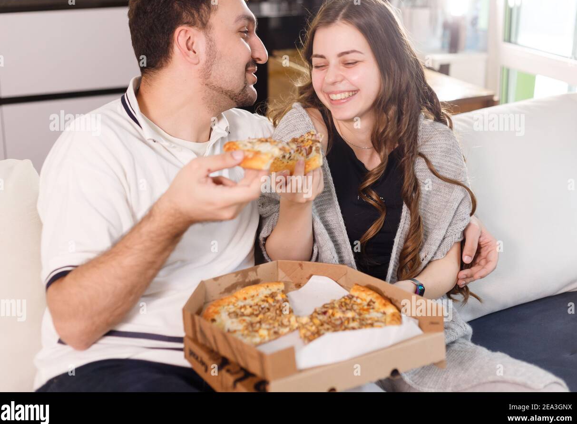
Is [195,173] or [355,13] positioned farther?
[355,13]

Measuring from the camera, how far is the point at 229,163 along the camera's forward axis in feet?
3.82

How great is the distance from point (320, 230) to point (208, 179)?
1.74ft

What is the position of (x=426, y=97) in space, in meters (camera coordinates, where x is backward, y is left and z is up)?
(-1.90, -0.40, 0.33)

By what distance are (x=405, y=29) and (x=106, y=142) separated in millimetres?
915

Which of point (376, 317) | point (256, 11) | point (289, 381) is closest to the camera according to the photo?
point (289, 381)

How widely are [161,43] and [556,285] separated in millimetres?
1351

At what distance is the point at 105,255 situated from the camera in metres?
1.26

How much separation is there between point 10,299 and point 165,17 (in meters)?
0.74

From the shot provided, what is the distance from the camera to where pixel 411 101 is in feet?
5.93

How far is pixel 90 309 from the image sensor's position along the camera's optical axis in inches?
49.5

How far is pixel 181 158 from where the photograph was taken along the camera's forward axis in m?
1.50

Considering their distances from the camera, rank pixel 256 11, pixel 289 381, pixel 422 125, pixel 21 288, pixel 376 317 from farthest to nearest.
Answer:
pixel 256 11 > pixel 422 125 > pixel 21 288 > pixel 376 317 > pixel 289 381

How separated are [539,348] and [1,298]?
4.47ft

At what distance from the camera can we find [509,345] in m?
1.80

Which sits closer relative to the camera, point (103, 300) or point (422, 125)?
point (103, 300)

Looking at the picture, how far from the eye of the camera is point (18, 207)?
1553 millimetres

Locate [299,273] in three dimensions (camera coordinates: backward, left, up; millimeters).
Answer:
(-1409, -23, -131)

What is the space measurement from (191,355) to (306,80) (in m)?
1.07

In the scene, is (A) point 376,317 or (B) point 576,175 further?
(B) point 576,175

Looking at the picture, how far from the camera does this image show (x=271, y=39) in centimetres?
353

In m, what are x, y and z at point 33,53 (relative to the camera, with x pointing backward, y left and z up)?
(-2.98, 1.15, 0.72)

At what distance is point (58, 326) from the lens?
1285 millimetres
